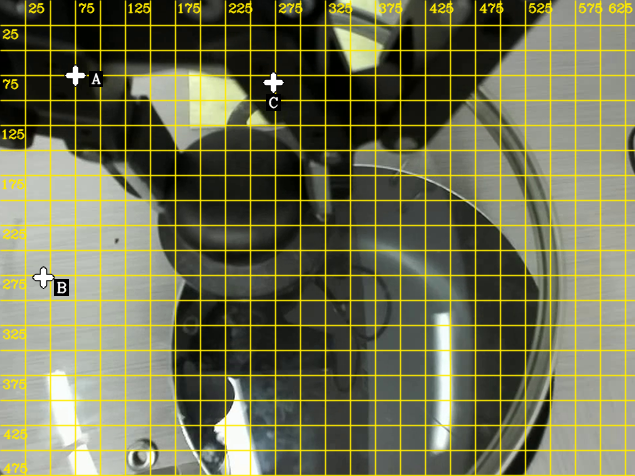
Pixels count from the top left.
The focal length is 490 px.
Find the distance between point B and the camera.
0.413 meters.

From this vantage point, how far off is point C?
0.092 meters.

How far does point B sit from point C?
0.394 meters.

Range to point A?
0.093 meters.

